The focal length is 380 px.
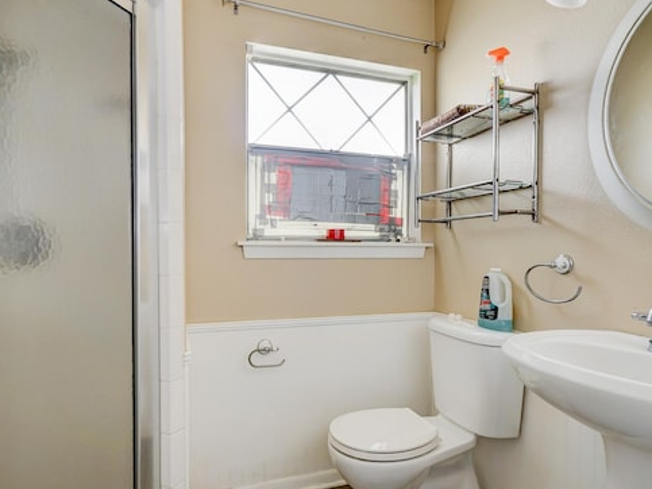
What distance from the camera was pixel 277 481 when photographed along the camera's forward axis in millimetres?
1596

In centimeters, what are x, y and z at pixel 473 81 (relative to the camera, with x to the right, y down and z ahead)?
(62, -69, 167)

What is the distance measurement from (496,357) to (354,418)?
1.87ft

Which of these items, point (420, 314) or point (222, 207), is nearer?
point (222, 207)

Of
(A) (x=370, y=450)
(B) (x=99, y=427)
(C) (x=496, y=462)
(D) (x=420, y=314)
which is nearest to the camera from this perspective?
(B) (x=99, y=427)

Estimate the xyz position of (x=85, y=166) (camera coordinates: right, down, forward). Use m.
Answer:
(-0.51, -0.16, 0.79)

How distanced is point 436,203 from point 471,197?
0.24 metres

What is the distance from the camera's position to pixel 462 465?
148cm

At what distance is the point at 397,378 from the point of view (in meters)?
1.81

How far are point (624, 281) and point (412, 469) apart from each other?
0.86 m

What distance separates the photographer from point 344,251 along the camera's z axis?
175 cm

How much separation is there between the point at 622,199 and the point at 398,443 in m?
1.00

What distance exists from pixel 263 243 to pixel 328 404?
784 mm

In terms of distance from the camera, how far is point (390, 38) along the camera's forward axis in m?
1.86

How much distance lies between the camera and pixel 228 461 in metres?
1.54

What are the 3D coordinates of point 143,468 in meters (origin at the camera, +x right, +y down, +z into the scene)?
(-0.46, 0.56, 0.91)

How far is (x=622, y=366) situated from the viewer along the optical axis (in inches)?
38.7

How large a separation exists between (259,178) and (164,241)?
29.4 inches

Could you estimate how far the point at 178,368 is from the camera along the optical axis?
1.08 m

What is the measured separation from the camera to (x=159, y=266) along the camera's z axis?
3.36 feet

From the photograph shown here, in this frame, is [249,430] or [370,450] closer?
[370,450]

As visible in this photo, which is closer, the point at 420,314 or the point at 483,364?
the point at 483,364

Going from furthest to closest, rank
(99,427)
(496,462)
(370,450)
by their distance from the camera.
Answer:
(496,462), (370,450), (99,427)
